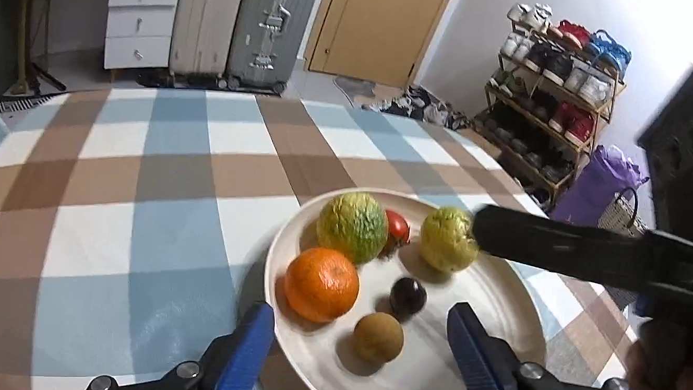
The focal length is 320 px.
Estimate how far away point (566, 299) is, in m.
0.289
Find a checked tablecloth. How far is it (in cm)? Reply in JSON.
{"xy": [109, 218], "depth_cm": 17.4}
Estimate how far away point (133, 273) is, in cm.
15.6
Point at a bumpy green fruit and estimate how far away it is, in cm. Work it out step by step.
Location: (353, 226)
Endpoints: (322, 208), (386, 241)
Span in pixels = √((386 - 322)² + (241 - 208)²) = 72 px
Physical span ≈ 4.5 cm
Depth = focal length × physical span / span in pixels = 320 × 4.5 / 72 = 20.0 cm
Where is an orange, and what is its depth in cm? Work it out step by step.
Location: (321, 284)
Endpoints: (293, 312), (347, 258)
Span in pixels = √((347 - 293)² + (312 - 258)²) = 76 px
Physical span ≈ 4.1 cm
Depth = focal length × physical span / span in pixels = 320 × 4.1 / 76 = 17.3 cm
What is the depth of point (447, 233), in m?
0.223
